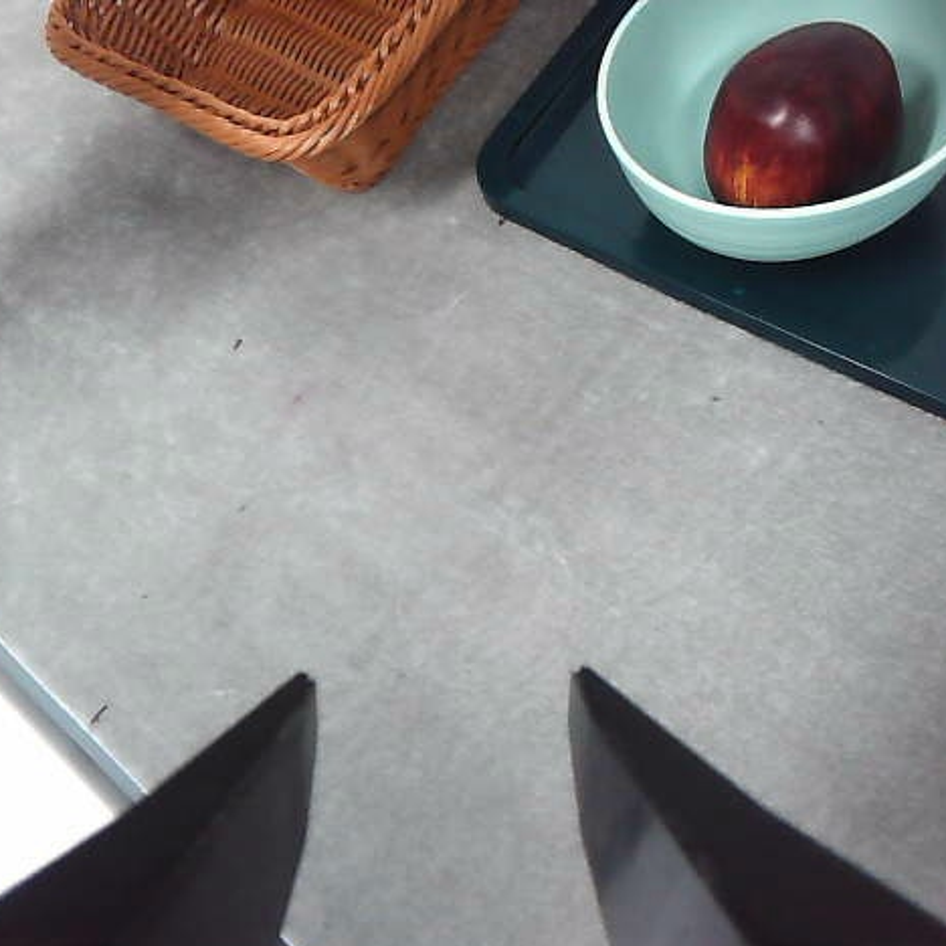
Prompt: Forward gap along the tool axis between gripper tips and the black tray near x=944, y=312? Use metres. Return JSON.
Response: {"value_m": 0.196}

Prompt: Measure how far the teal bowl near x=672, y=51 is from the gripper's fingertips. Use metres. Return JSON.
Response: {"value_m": 0.292}

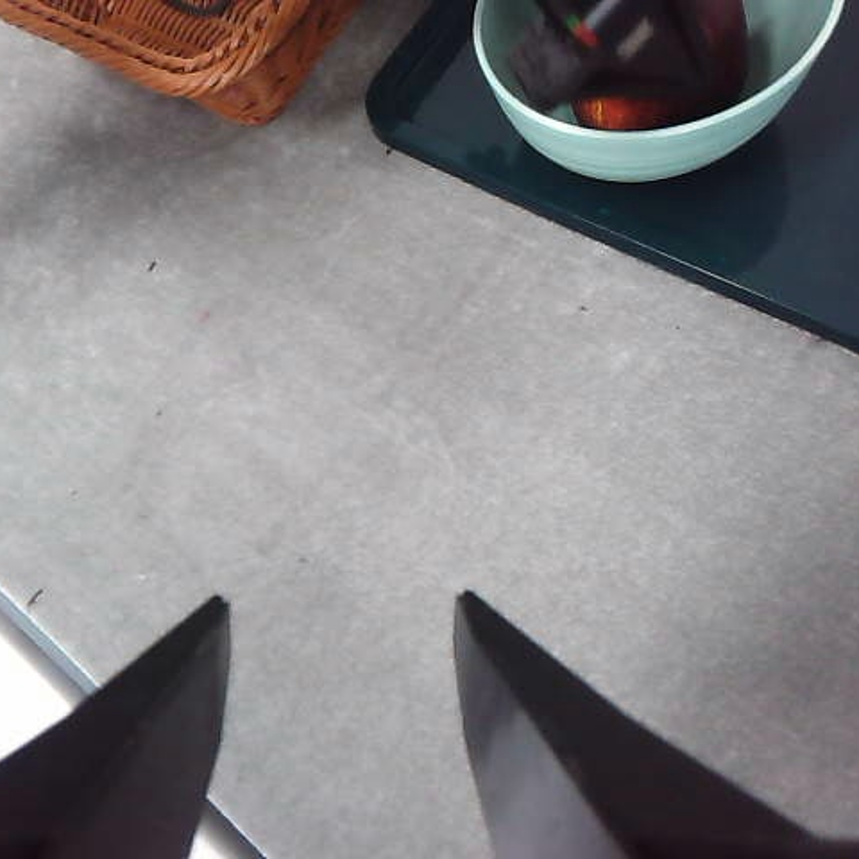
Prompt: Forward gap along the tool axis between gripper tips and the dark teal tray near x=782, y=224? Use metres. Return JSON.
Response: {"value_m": 0.197}

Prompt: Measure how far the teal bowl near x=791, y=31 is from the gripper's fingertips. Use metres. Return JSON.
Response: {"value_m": 0.281}

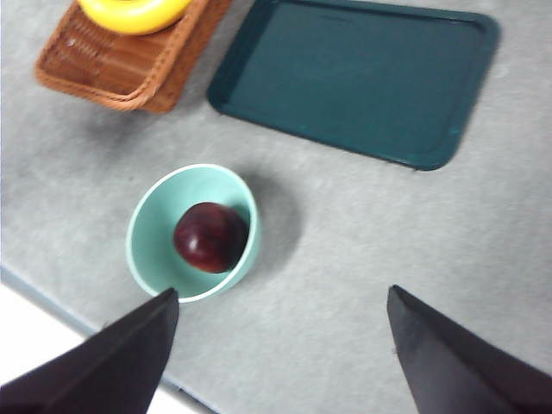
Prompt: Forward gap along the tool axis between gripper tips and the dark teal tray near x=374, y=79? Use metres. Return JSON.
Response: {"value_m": 0.292}

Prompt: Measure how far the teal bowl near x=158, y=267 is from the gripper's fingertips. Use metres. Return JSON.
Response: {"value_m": 0.230}

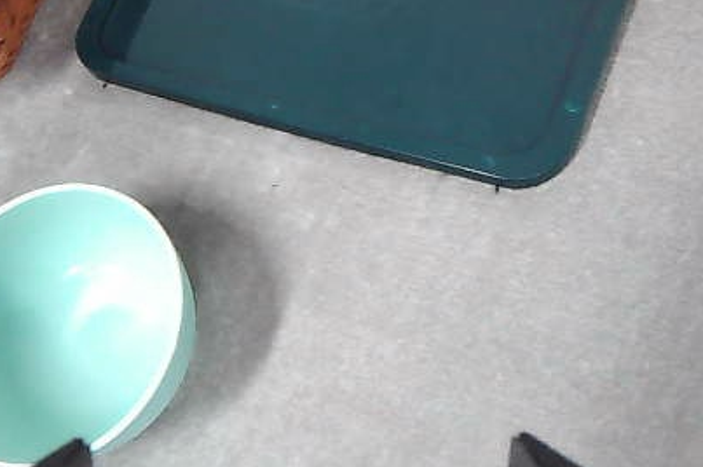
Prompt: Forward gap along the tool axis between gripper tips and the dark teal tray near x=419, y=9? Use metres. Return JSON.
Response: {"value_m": 0.297}

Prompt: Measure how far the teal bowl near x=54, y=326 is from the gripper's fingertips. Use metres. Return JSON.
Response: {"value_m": 0.281}

